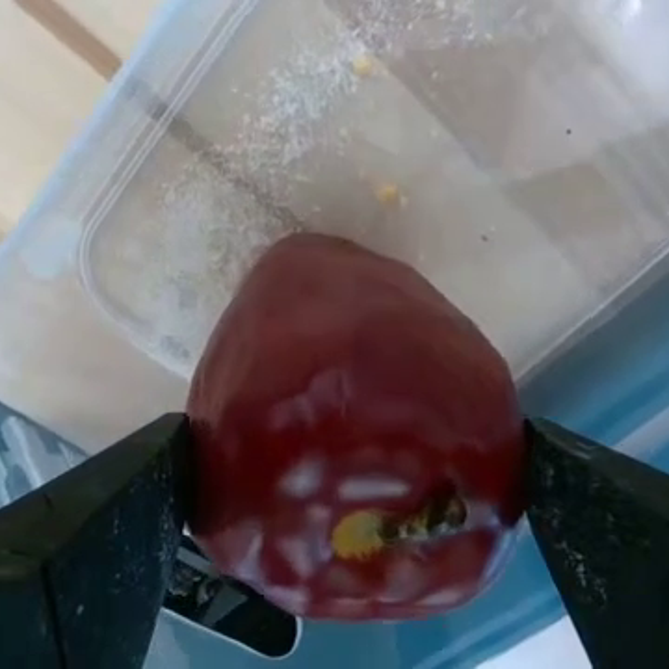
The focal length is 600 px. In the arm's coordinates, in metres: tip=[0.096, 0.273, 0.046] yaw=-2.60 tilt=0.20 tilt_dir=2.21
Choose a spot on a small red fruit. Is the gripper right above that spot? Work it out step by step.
Small red fruit: pixel (354, 428)
Going straight down, the gripper lands at: (361, 441)
Error right in the image ≈ -0.004 m
Error up in the image ≈ 0.019 m
Image right, in the arm's axes = (cos(yaw), sin(yaw)) = (cos(-2.60), sin(-2.60)) = (-0.857, -0.516)
Image up, in the arm's axes = (-sin(yaw), cos(yaw)) = (0.516, -0.857)
Move = error right · image right + error up · image up = -0.004 · (-0.857, -0.516) + 0.019 · (0.516, -0.857) = (0.013, -0.014) m
New position = tip + move = (0.096, 0.273) + (0.013, -0.014) = (0.109, 0.259) m
Length of the move = √(0.013² + (-0.014)²) = 0.019 m
Lined up (within 0.02 m)? 0.019 < 0.02, so yes
